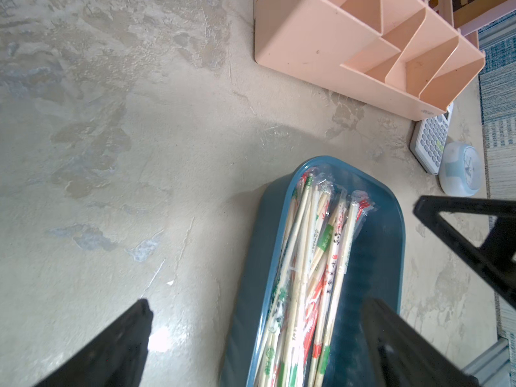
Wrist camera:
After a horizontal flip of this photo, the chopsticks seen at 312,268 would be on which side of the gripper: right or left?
left

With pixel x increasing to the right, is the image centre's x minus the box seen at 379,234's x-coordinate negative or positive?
negative

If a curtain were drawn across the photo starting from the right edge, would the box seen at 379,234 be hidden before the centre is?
yes

